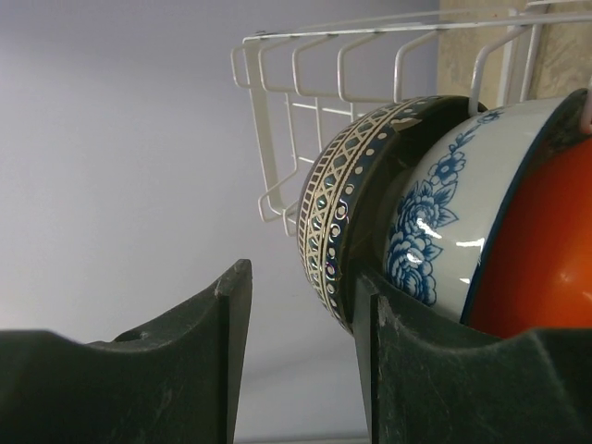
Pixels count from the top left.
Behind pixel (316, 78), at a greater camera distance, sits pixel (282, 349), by 0.19m.
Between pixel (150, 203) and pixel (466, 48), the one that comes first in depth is pixel (466, 48).
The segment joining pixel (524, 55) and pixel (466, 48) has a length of 0.11m.
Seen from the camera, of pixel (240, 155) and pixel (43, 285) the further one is pixel (43, 285).
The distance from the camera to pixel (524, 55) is 0.26m.
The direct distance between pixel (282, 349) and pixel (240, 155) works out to 0.37m.
